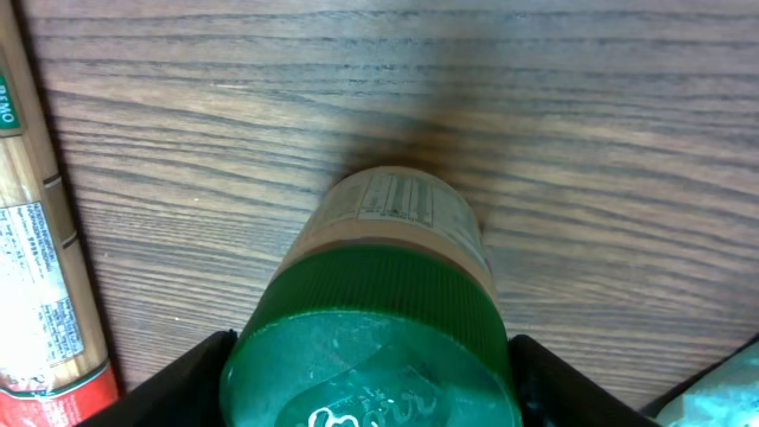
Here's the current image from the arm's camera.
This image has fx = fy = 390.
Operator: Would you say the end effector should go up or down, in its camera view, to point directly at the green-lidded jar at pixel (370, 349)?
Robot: Should be up.
